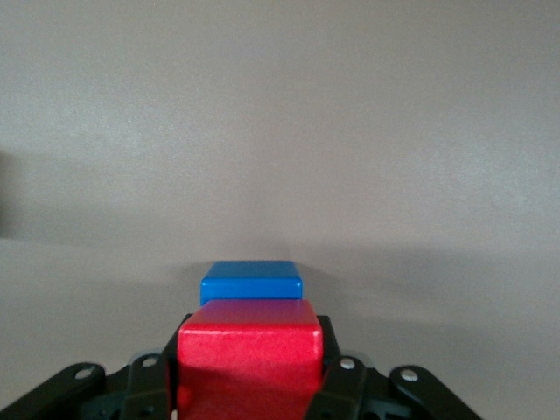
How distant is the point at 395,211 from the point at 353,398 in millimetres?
141

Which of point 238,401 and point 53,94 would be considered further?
point 53,94

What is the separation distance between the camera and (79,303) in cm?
20.8

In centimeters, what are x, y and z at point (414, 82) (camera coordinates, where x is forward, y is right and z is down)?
(20.9, 8.2, -8.0)

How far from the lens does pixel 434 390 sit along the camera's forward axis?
100 mm

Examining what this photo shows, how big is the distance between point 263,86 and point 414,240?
135 millimetres

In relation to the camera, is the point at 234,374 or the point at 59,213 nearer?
the point at 234,374

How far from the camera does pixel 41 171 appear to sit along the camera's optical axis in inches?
8.00

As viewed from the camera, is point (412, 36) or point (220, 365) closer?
point (220, 365)

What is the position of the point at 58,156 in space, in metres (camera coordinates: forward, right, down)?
(0.203, -0.136, -0.033)

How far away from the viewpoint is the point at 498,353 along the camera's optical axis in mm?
222

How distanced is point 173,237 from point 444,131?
0.595ft

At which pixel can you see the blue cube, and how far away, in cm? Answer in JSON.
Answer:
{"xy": [251, 282], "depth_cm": 16.6}

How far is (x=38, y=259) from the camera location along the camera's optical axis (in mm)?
206

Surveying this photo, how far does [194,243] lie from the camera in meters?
0.21

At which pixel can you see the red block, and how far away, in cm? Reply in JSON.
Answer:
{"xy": [249, 353], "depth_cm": 11.9}

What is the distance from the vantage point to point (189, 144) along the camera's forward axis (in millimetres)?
206

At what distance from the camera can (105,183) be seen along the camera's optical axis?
0.673ft

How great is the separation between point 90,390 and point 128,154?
0.14m
